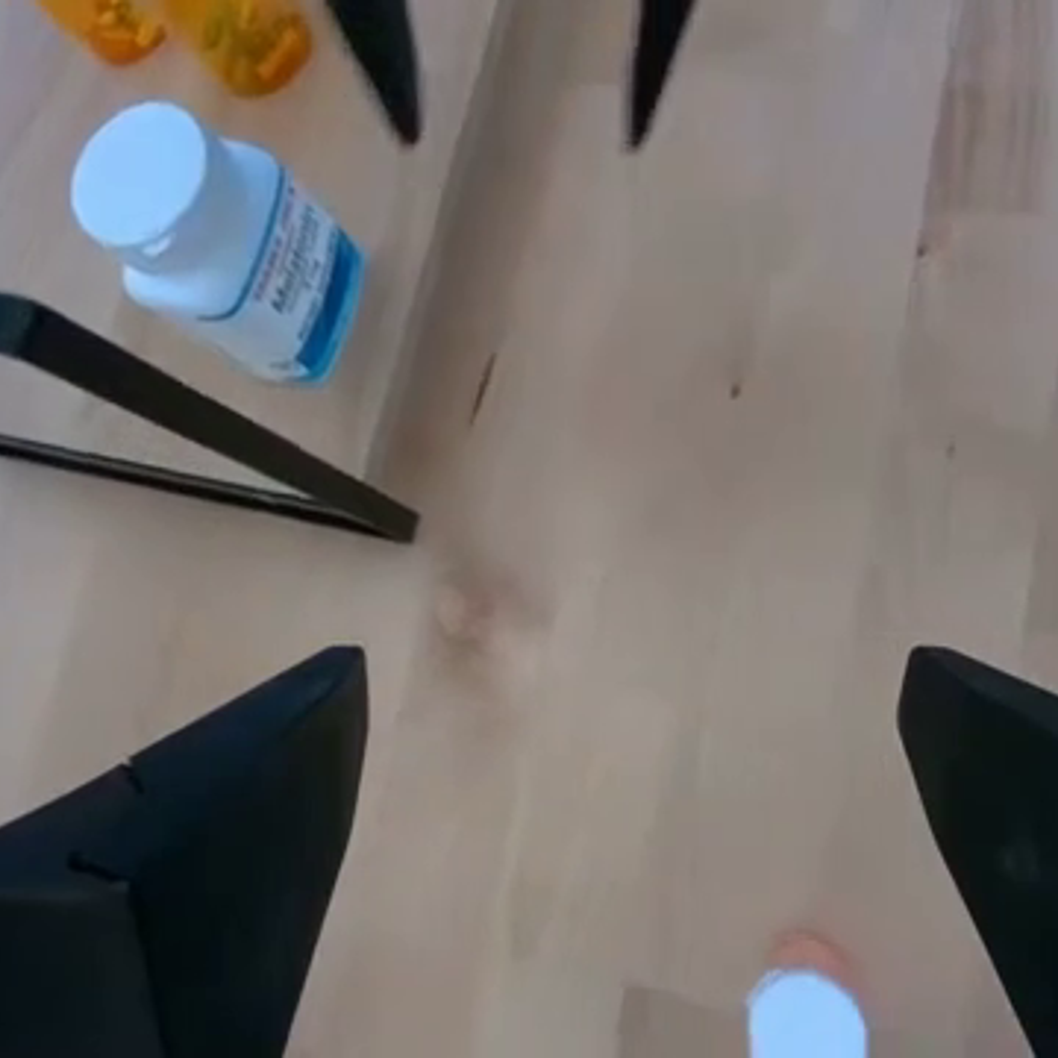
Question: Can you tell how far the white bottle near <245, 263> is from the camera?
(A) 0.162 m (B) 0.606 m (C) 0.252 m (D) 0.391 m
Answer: (C)

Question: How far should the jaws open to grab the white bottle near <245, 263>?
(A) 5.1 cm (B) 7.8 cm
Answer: (A)

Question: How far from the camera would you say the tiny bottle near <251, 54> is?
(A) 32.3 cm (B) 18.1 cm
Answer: (A)

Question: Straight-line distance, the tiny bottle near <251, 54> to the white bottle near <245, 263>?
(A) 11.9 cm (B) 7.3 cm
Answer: (A)

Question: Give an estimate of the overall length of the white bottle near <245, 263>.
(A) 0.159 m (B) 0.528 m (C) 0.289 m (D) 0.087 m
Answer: (D)

